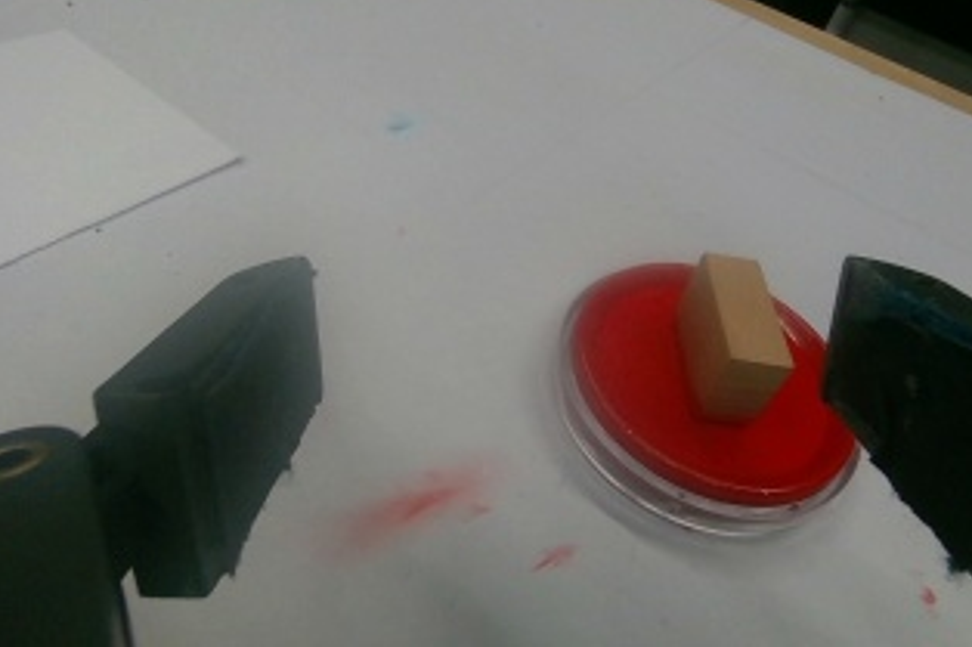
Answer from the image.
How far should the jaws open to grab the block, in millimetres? roughly 25 mm
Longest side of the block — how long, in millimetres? Best guess, 40 mm.
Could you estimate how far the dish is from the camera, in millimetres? The depth is 168 mm.
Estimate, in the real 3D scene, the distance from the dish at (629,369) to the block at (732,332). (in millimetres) Around 29 mm.
